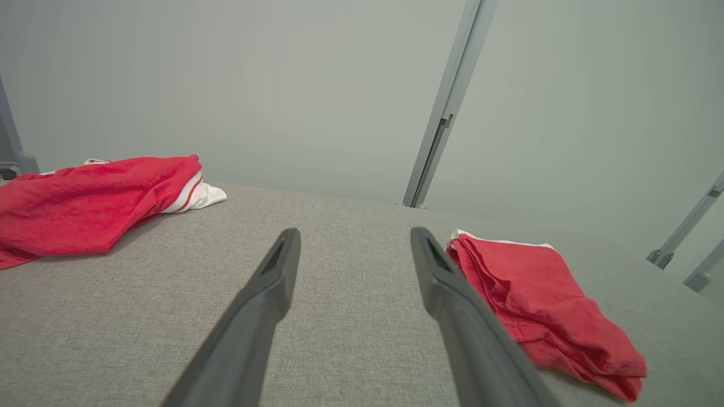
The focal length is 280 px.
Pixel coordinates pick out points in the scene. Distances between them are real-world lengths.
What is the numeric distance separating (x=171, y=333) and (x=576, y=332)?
0.304 metres

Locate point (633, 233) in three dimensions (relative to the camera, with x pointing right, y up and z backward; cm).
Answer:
(92.7, -12.5, -91.6)

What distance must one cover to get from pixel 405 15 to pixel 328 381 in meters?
0.657

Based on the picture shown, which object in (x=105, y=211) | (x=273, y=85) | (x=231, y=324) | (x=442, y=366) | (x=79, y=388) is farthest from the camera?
(x=273, y=85)

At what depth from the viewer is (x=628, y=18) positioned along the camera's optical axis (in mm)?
621

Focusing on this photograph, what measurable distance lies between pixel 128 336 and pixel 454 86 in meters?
0.715

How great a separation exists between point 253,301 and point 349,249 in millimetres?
253

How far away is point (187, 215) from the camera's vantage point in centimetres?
32.8

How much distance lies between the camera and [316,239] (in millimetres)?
327

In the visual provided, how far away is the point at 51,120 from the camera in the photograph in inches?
23.83

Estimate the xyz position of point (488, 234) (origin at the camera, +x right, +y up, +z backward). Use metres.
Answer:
(0.204, -0.061, -0.444)

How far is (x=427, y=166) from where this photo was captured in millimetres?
761

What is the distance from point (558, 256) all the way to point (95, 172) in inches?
20.95

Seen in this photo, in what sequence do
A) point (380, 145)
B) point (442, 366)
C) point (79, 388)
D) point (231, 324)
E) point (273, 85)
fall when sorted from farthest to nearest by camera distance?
point (380, 145) > point (273, 85) > point (442, 366) > point (79, 388) > point (231, 324)

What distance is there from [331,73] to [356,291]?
517mm

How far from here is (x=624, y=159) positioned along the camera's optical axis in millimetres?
785

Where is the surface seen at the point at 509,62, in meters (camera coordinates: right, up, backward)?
(0.352, 0.317, -0.653)

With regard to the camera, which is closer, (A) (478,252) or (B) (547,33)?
(A) (478,252)

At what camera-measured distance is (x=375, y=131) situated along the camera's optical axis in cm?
69.5

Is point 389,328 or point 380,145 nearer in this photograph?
point 389,328

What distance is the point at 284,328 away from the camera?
0.217 m

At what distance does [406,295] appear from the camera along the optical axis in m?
0.273

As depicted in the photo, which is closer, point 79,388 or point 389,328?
point 79,388
